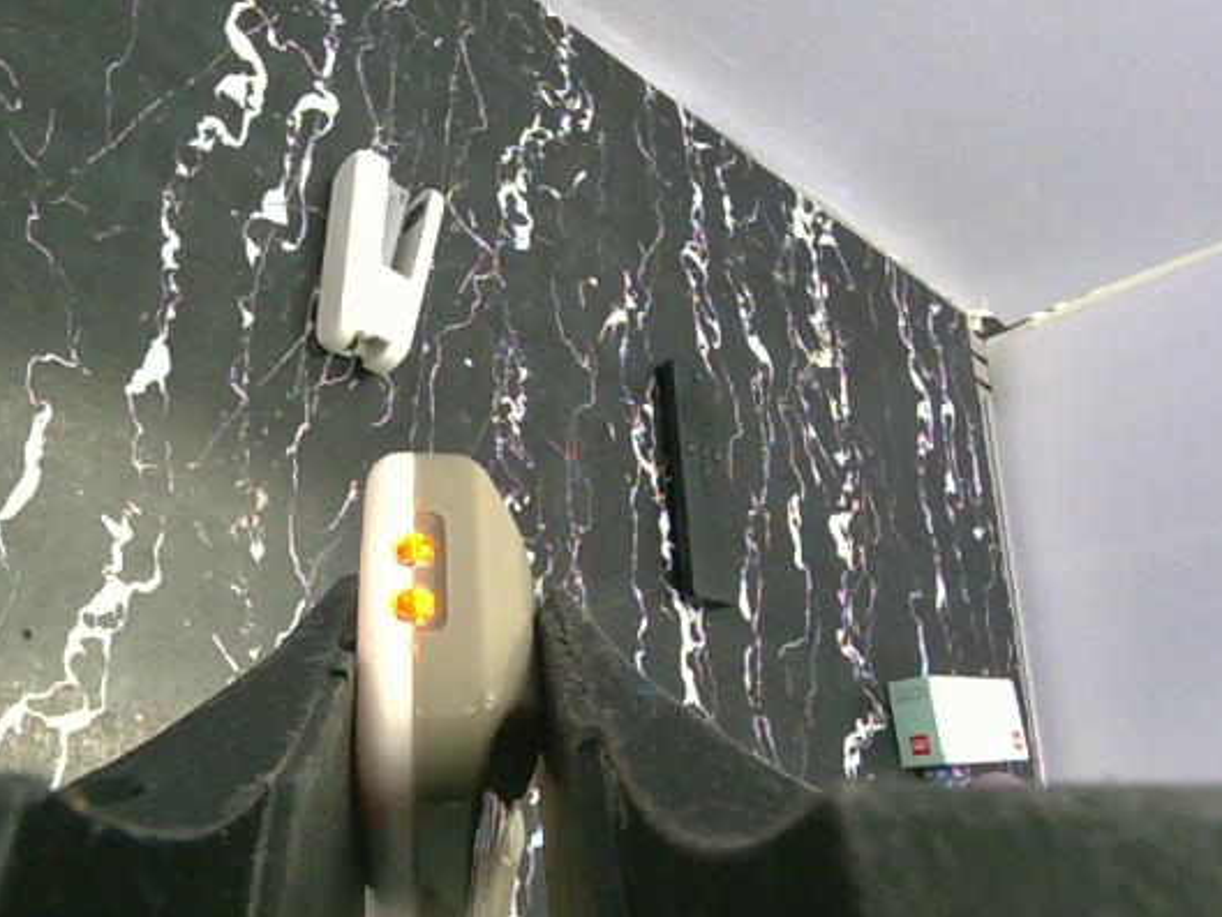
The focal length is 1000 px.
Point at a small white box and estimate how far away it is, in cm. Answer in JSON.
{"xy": [955, 714], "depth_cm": 64.6}
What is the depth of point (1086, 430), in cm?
88.7
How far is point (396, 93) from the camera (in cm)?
53.6
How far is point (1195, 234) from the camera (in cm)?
83.5
